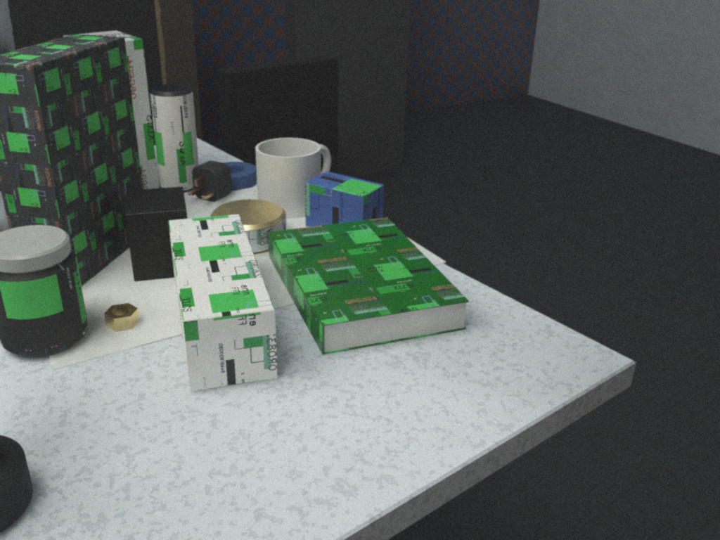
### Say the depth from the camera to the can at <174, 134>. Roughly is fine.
0.93 m

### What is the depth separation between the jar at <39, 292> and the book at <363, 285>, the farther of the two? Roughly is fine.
0.09 m

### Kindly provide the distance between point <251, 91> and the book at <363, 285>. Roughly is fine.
1.44 m

